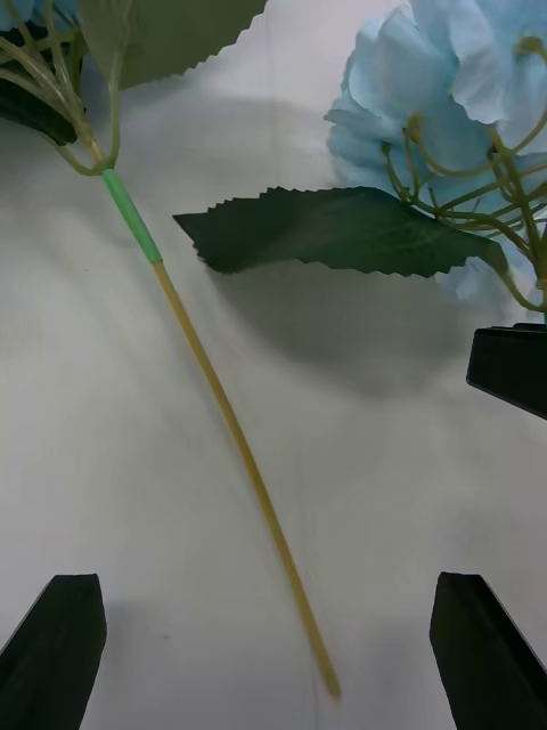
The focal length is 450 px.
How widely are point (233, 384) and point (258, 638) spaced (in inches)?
3.15

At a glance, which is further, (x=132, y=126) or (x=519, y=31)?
(x=132, y=126)

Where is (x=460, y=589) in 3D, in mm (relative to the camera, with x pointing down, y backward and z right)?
(52, -102, 44)

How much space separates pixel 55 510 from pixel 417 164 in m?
0.15

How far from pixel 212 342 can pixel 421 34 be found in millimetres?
110

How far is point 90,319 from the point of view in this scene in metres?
0.14

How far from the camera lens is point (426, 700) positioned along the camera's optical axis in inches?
5.85

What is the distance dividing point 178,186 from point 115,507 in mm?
118

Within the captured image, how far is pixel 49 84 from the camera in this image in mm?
126

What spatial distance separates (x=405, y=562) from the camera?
0.524 ft

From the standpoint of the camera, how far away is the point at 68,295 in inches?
5.71

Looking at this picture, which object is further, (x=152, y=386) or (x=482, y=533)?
(x=482, y=533)

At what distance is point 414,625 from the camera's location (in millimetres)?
154

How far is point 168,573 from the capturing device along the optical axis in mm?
133

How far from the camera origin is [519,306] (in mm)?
218

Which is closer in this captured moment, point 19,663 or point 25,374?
point 19,663

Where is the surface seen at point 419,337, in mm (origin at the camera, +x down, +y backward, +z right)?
(-12, -191, 64)

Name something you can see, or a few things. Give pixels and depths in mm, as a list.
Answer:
- bare yellowish stem (227,421): 152 mm
